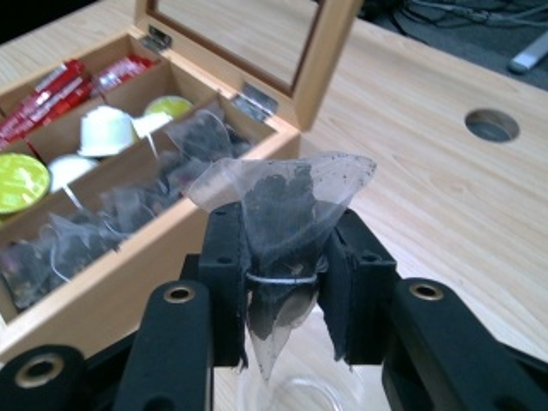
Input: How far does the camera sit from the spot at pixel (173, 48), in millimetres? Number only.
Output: 335
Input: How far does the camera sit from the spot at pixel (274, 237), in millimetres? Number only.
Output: 89
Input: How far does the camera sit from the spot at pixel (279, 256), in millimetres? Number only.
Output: 89
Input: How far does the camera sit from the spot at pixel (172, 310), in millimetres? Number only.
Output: 63
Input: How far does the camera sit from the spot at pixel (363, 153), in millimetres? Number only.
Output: 361
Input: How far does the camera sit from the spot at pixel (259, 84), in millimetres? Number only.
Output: 286
